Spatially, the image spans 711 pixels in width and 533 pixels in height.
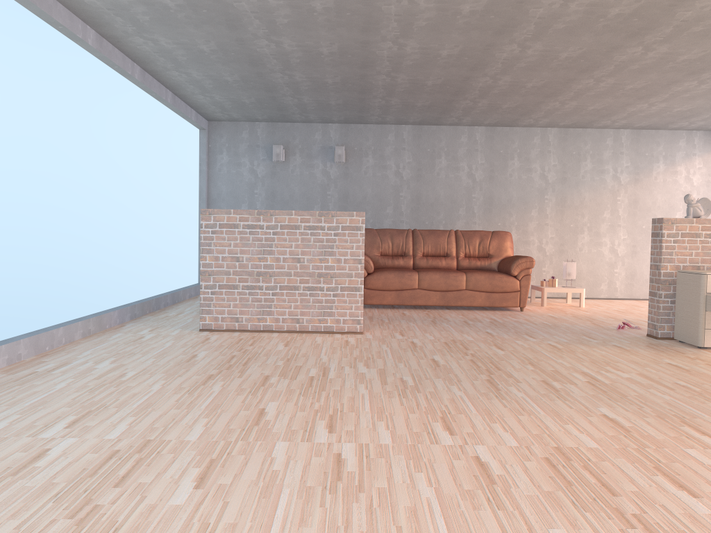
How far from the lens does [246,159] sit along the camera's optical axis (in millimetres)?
8887

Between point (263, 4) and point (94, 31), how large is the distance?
160 cm

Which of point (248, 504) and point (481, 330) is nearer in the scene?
point (248, 504)

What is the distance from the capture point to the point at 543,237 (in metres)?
8.95

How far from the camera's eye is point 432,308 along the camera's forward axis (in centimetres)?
741

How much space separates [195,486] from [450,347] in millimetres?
3011

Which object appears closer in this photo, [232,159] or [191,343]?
[191,343]

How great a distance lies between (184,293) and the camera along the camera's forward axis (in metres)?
7.80

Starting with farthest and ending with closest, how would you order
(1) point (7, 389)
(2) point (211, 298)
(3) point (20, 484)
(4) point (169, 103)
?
(4) point (169, 103) → (2) point (211, 298) → (1) point (7, 389) → (3) point (20, 484)

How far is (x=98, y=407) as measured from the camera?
294 cm

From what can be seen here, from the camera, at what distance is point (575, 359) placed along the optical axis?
439 cm

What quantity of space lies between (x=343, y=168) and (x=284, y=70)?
9.57 feet

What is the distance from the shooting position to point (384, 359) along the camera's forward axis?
168 inches

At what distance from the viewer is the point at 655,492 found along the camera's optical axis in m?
2.07

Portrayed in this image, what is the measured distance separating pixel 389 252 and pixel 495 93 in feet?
7.65

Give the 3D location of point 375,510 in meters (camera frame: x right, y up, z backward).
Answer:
(0.06, -0.75, -1.89)

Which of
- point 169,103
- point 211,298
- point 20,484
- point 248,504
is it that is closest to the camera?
point 248,504

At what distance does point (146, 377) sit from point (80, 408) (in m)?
0.65

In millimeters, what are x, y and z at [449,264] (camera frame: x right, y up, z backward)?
(1192, 31, -7804)

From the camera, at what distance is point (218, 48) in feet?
17.7

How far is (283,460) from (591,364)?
106 inches

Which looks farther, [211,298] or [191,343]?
[211,298]

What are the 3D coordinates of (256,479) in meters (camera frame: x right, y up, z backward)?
(-0.34, -0.73, -2.12)
